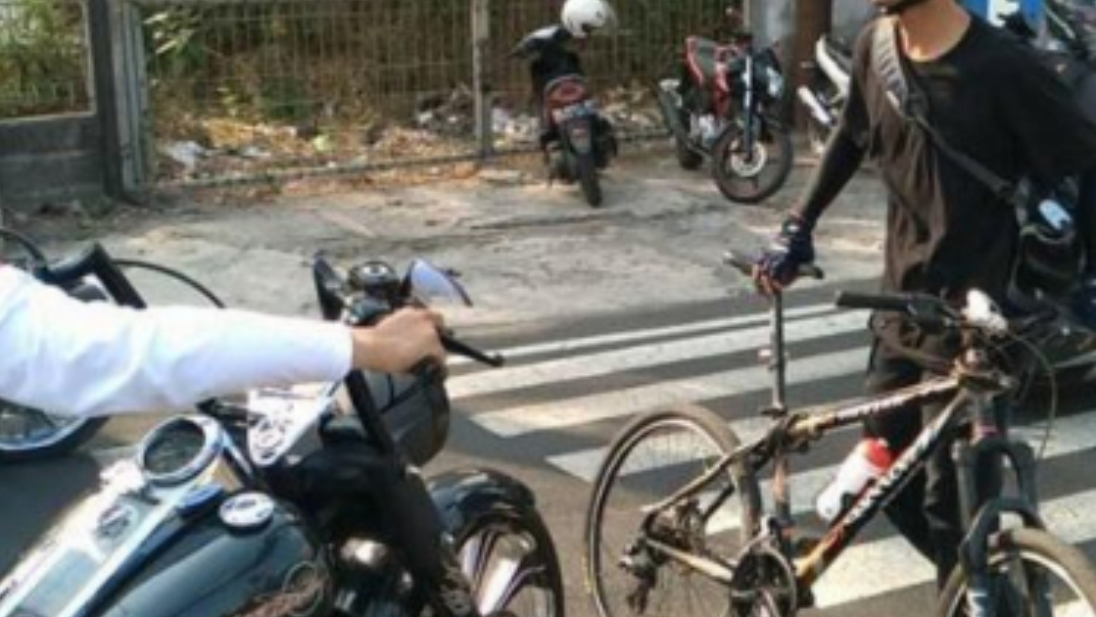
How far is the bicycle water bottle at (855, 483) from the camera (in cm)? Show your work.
Opposite edges: (887, 443), (817, 514)
True span ≈ 22.4 cm
Span in pixels = √((887 - 817)² + (514 - 443)²) = 100 px
Focal length ≈ 1580 px
Depth = focal length × true span / span in pixels = 1580 × 22.4 / 100 = 353.9 cm
